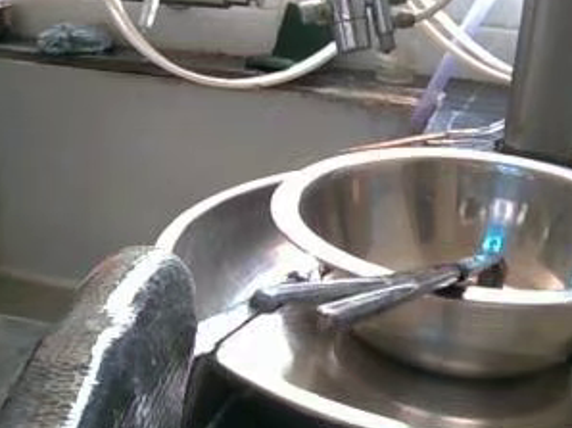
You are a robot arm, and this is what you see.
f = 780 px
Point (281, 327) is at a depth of 21.5cm.
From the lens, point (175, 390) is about 8.9cm away.
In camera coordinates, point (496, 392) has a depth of 21.0cm.
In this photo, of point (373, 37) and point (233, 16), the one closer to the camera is point (373, 37).
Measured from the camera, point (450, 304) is 19.5cm away.
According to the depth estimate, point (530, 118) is 41.3cm from the camera.
